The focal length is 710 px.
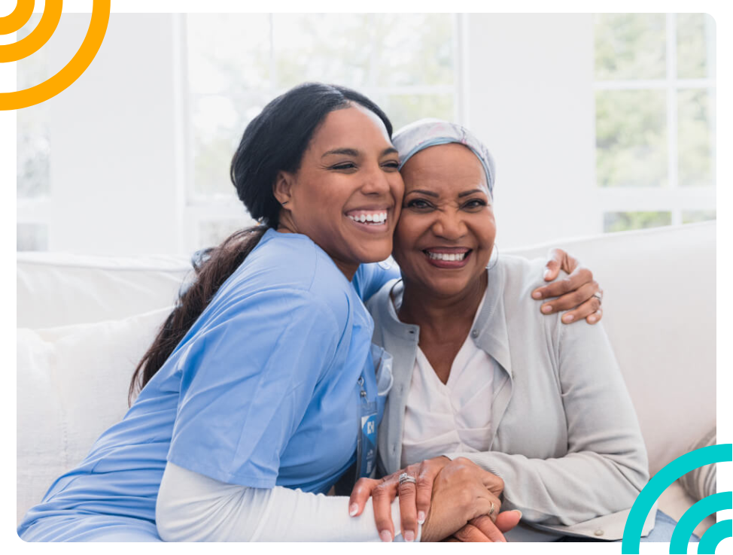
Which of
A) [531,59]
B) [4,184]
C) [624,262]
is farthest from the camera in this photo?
[531,59]

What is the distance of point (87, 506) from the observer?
126 centimetres

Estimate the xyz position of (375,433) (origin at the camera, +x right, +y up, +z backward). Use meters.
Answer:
(0.02, -0.32, -1.48)

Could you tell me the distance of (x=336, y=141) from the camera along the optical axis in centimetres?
139

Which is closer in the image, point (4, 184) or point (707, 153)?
point (4, 184)

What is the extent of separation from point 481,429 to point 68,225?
2.42 metres

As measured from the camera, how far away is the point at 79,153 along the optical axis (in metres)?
3.22

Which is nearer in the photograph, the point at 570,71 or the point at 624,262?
the point at 624,262

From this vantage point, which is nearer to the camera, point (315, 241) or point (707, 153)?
point (315, 241)

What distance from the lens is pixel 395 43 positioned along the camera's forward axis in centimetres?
340

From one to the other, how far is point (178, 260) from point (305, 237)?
29.7 inches

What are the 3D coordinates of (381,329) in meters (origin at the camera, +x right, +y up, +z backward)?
(0.04, -0.12, -1.67)

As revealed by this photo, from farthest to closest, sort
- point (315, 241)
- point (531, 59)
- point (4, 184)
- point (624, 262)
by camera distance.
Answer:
point (531, 59) > point (624, 262) > point (315, 241) > point (4, 184)

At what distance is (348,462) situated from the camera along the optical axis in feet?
4.69

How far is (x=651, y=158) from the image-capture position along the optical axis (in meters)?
3.46

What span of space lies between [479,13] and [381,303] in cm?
196

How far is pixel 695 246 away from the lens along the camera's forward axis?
73.9 inches

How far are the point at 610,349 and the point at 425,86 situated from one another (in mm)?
2148

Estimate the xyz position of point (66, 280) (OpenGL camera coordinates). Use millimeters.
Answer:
(-811, -7, -1929)

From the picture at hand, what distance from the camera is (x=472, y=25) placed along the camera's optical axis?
3186 millimetres

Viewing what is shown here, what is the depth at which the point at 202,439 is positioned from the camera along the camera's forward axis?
1.06m

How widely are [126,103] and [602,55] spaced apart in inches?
87.8

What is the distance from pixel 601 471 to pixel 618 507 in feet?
0.32
